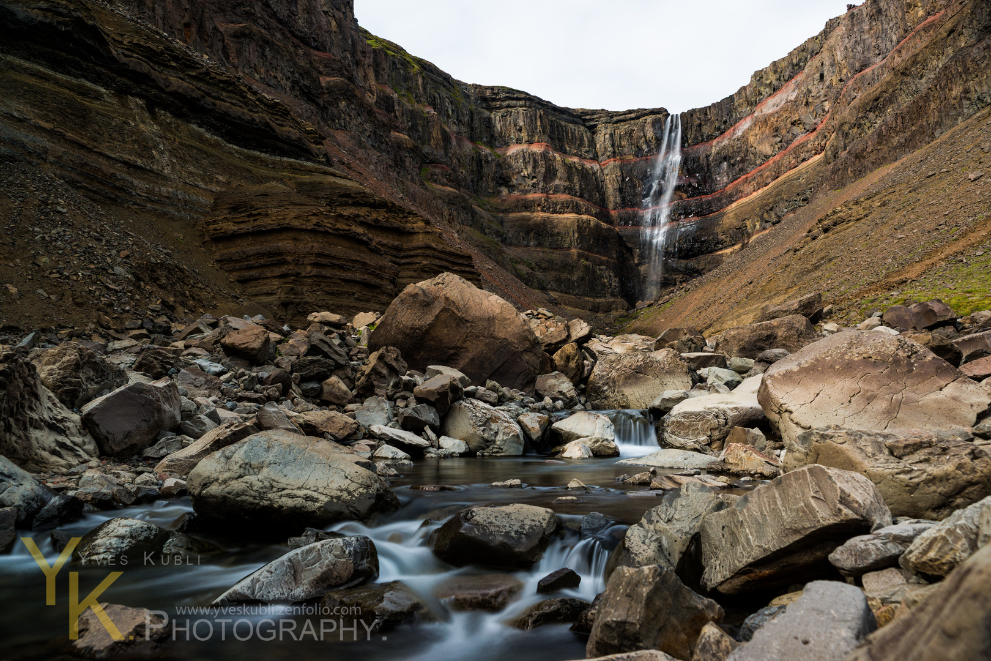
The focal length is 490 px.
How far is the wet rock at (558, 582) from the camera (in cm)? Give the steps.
Edge pixels: (537, 584), (580, 577)
Physical span ≈ 38.0 cm
Span in pixels = √((580 − 537)² + (584 − 577)²) = 44 px
Depth = focal length × physical span ÷ span in pixels = 490 × 38.0 ÷ 44 = 423.2 cm
